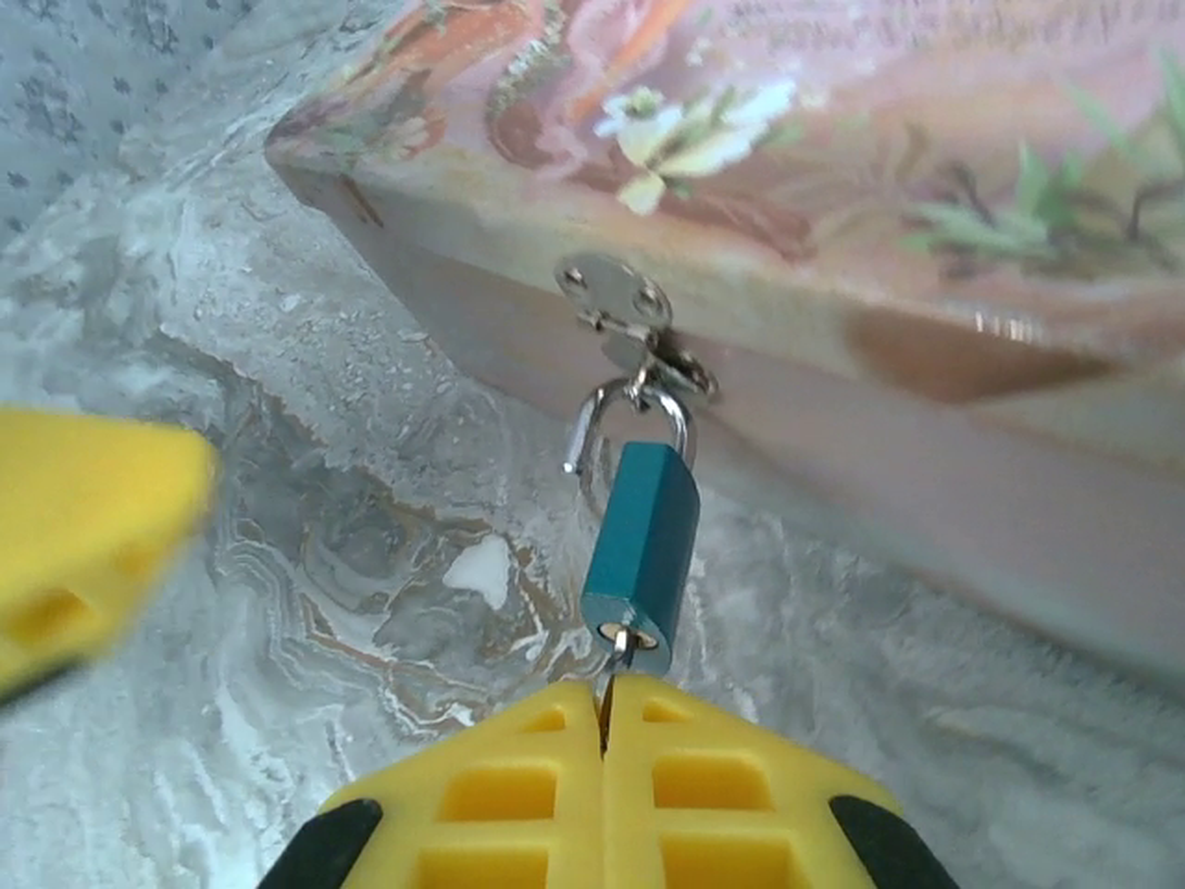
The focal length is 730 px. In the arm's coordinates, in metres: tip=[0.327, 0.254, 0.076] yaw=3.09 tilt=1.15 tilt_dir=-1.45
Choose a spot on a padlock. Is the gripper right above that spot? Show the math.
Padlock: pixel (639, 545)
Where the gripper would land: (719, 812)
Gap right in the picture: about 0.009 m (as if seen from straight overhead; perspective puts the point's pixel left of the landing spot)
Gap up in the picture: about 0.018 m
Picture right, in the arm's axes = (cos(yaw), sin(yaw)) = (cos(3.09), sin(3.09)) = (-0.999, 0.052)
Picture up, in the arm's axes = (-sin(yaw), cos(yaw)) = (-0.052, -0.999)
Move = gap right * picture right + gap up * picture up = 0.009 * (-0.999, 0.052) + 0.018 * (-0.052, -0.999) = (-0.010, -0.018) m
New position = tip + move = (0.327, 0.254) + (-0.010, -0.018) = (0.317, 0.236) m
Length of the move = sqrt((-0.010)^2 + (-0.018)^2) = 0.021 m
Lined up (within 0.02 m)? 0.021 >= 0.02, so no
